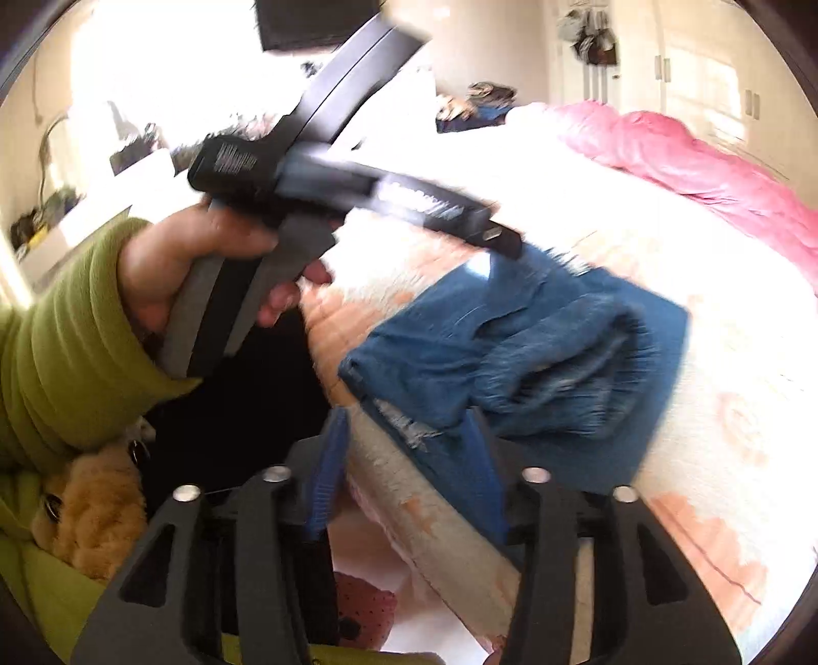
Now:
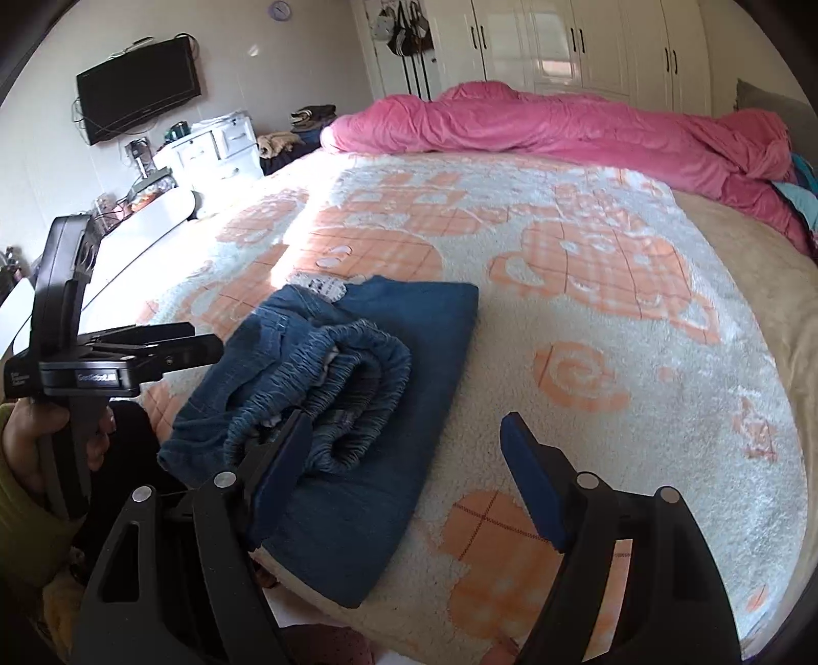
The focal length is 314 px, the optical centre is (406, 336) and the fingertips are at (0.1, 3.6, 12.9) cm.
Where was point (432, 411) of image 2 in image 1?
[656, 409]
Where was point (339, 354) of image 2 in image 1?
[614, 326]
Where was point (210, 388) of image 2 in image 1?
[448, 307]
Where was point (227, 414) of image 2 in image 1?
[478, 343]
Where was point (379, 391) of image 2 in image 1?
[620, 374]
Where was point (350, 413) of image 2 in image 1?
[608, 385]
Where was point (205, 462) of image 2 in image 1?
[426, 388]
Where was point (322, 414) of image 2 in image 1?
[588, 376]
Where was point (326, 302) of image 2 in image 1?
[571, 273]
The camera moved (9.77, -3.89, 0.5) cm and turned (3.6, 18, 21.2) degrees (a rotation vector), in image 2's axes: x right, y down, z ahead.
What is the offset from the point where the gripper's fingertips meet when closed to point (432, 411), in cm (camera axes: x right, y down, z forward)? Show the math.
Same point in image 1: (656, 409)
Lens distortion: too large to triangulate
Estimated depth ≈ 18.1 cm
Right of the camera = (x − centre x) × depth / focal length = (432 − 406) × 18.1 / 314 = 1.5 cm
Down from the camera = (y − centre y) × depth / focal length = (411 − 336) × 18.1 / 314 = 4.3 cm
Offset = (right, down, depth) − fingertips = (1.5, 4.3, 18.1) − (0.1, 3.6, 12.9) = (1.4, 0.7, 5.2) cm
Between the fingers? no
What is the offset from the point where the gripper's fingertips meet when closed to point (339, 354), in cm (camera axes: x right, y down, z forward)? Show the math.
Same point in image 1: (614, 326)
Lens distortion: too large to triangulate
Estimated depth ≈ 17.9 cm
Right of the camera = (x − centre x) × depth / focal length = (339 − 406) × 17.9 / 314 = -3.8 cm
Down from the camera = (y − centre y) × depth / focal length = (354 − 336) × 17.9 / 314 = 1.0 cm
Offset = (right, down, depth) − fingertips = (-3.8, 1.0, 17.9) − (0.1, 3.6, 12.9) = (-3.9, -2.6, 5.0) cm
Between the fingers? no
